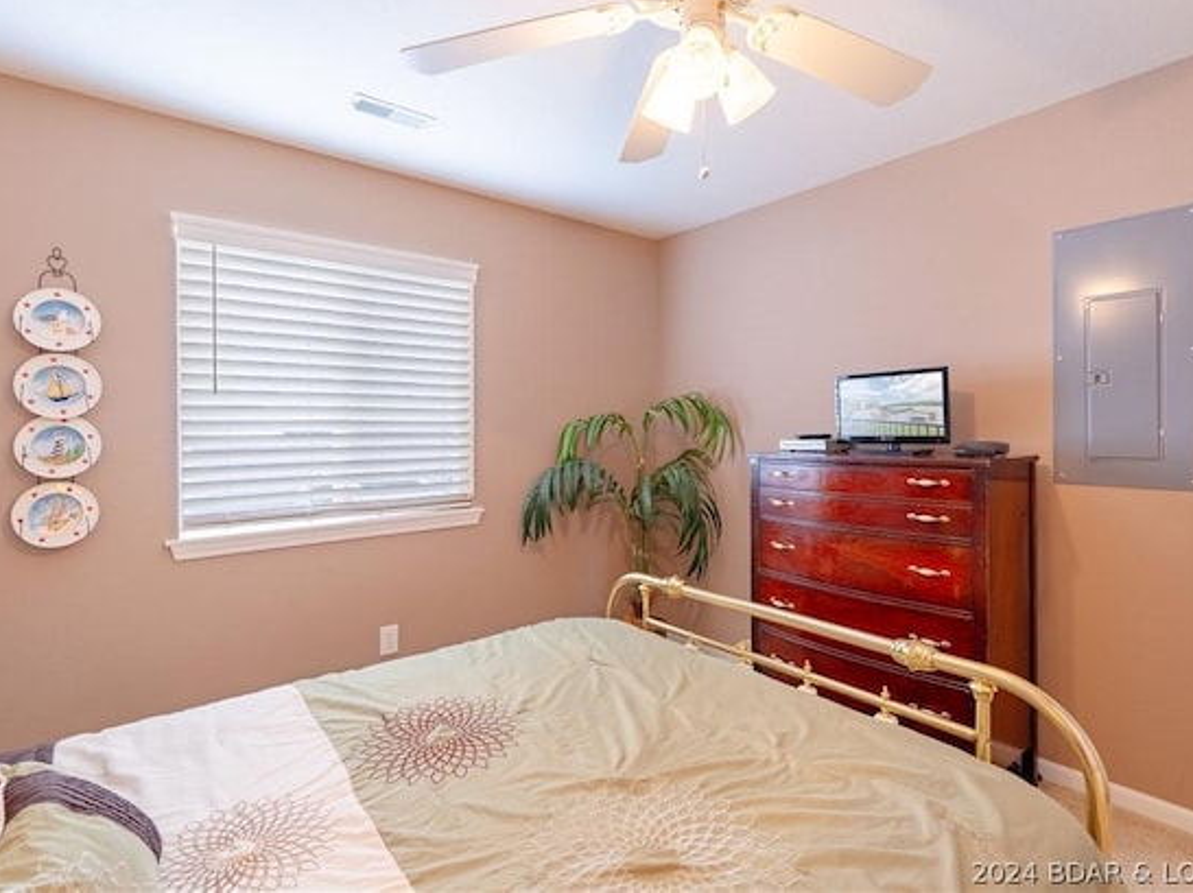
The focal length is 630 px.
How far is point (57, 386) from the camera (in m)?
2.172
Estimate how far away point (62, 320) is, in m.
2.172
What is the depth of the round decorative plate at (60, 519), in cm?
217.4
